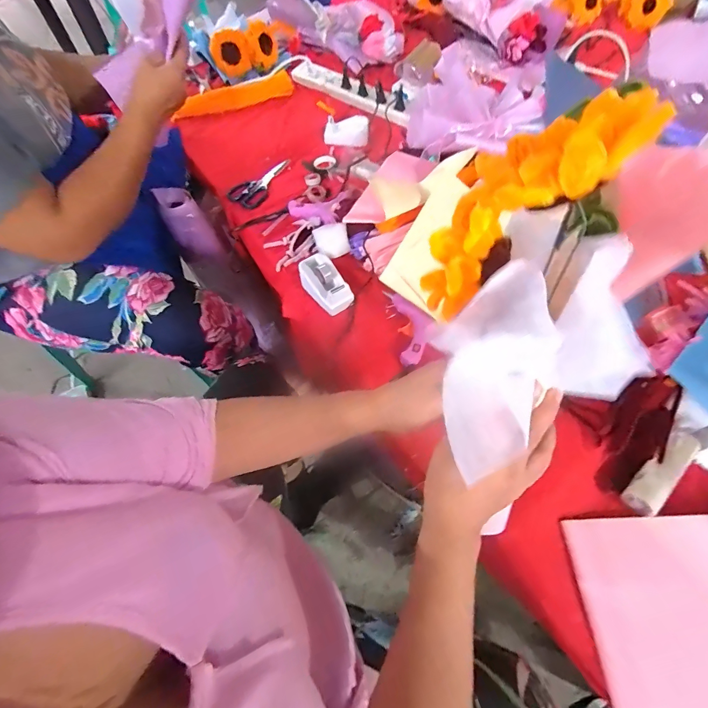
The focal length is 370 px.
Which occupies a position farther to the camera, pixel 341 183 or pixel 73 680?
pixel 341 183

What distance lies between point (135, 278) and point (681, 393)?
0.86 m

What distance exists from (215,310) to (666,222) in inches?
24.41

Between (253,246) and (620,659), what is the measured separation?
77.4 centimetres

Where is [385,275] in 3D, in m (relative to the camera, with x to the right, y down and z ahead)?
(0.048, -0.121, 0.573)

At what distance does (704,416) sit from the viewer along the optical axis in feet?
1.57

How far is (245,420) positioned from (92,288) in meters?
0.47

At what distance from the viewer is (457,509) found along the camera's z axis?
30.0cm

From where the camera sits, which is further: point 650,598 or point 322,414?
point 650,598

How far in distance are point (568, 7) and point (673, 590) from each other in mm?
1604

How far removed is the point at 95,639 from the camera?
186 mm

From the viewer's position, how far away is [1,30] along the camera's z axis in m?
0.60

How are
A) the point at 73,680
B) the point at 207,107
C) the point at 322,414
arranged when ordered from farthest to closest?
the point at 207,107, the point at 322,414, the point at 73,680

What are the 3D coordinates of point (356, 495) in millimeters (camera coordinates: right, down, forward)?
(6, 370, 970)

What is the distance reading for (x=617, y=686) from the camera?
373 millimetres

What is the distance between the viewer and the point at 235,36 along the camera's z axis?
3.177ft

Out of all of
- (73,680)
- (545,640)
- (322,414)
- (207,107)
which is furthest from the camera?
(207,107)

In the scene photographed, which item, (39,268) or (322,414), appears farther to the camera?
(39,268)

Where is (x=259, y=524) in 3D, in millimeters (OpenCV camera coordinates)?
(-101, 184, 401)

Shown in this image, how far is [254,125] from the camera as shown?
2.893ft

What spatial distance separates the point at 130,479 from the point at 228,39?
116.1 centimetres

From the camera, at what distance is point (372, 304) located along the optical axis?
2.037 feet

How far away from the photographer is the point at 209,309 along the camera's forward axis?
2.186ft
